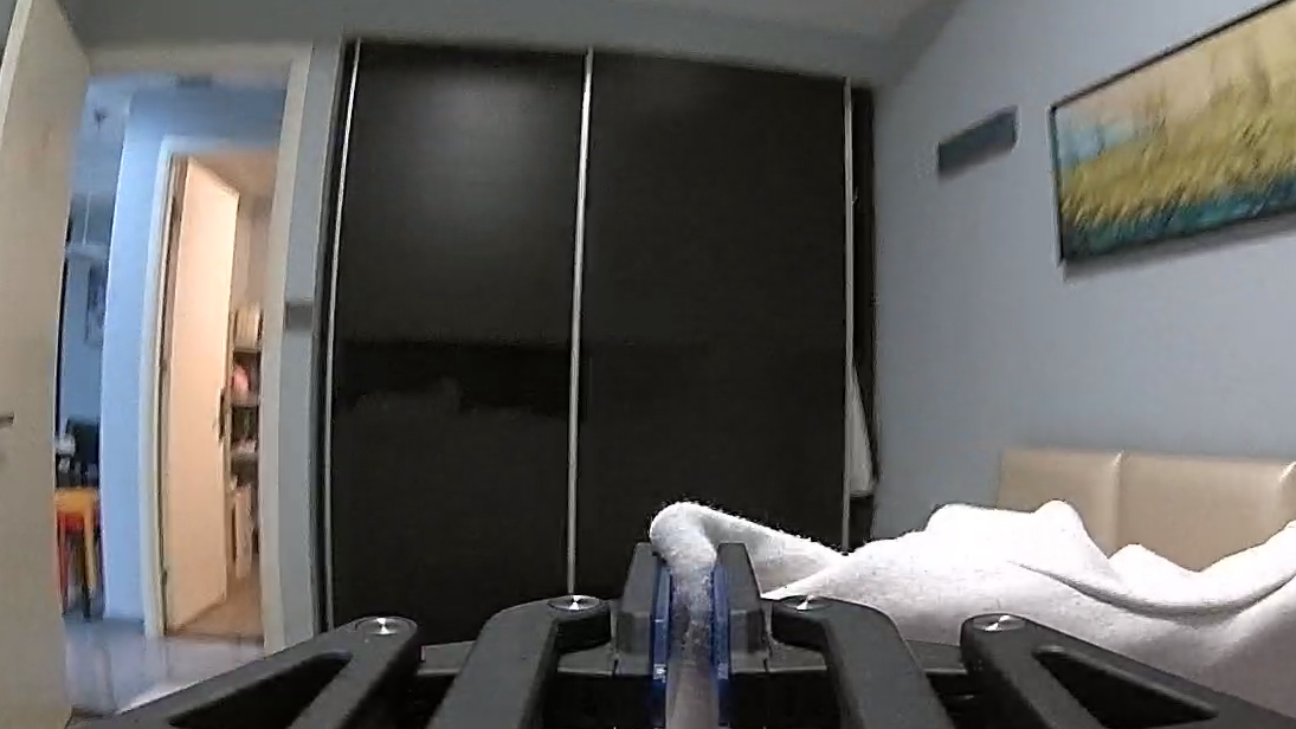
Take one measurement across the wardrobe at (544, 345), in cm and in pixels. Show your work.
Physical span ≈ 174.3 cm
Edges: (324, 337), (870, 359)
Span in the image = √((870 − 324)² + (359 − 337)²) = 546 px
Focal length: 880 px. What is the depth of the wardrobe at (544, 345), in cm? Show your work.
Depth = focal length × physical span / span in the image = 880 × 174.3 / 546 = 280.9 cm
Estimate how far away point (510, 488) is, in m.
2.53
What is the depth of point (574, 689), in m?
0.10
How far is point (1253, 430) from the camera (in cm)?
139.0
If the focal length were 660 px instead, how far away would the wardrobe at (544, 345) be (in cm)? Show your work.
Depth = focal length × physical span / span in the image = 660 × 174.3 / 546 = 210.7 cm
